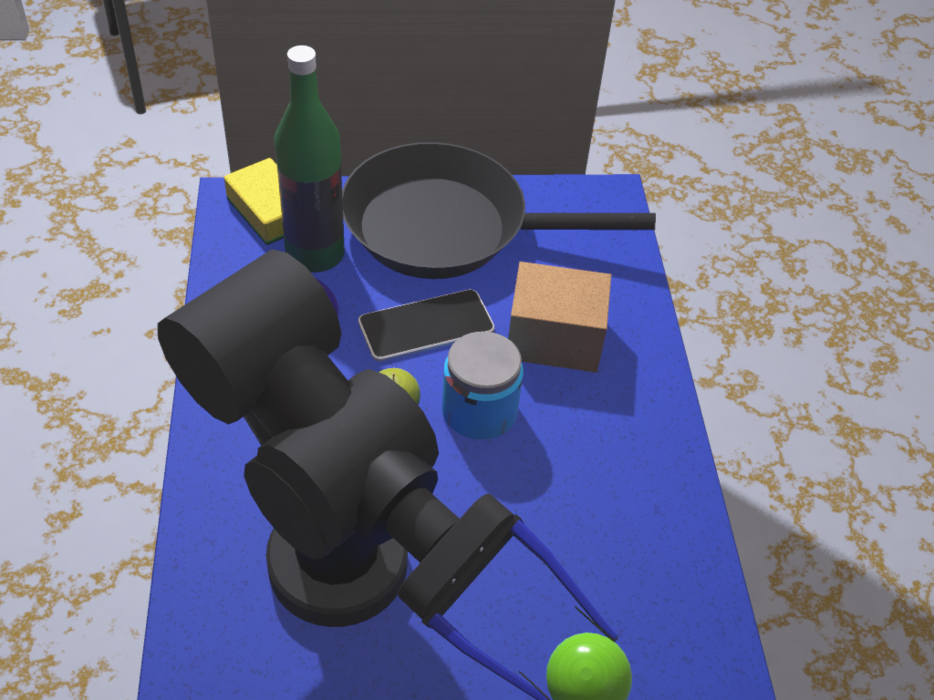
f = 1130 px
What's the distance from my viewpoint to the pan seen at column 449, row 210 (metres)?
The camera is 1.5 meters from the pan seen at column 449, row 210.
Could you check which is nearer to the camera, the sponge seen at column 257, row 199 or the jar seen at column 482, row 386?
The jar is the nearer one.
Range to the bottle seen at column 309, row 170 (metres)?
Estimated at 1.3 meters.
What's the range from the camera to pixel column 371, row 193 (metres)?
The depth is 1.5 meters.
I need to know: is pixel column 378, row 417 nearer the camera than pixel column 307, row 81 is? Yes or no?
yes
Need depth of pixel column 554, row 96 from the camera. Give it in metres.
About 1.9 meters from the camera.
